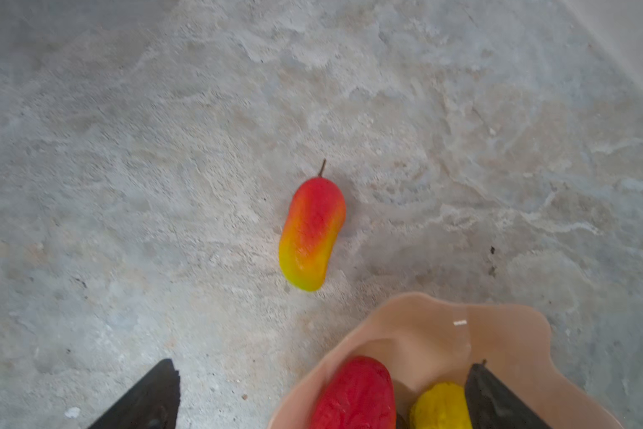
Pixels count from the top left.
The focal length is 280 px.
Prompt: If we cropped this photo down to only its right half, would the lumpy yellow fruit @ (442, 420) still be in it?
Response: yes

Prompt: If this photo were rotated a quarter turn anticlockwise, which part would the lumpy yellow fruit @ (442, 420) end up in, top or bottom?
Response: top

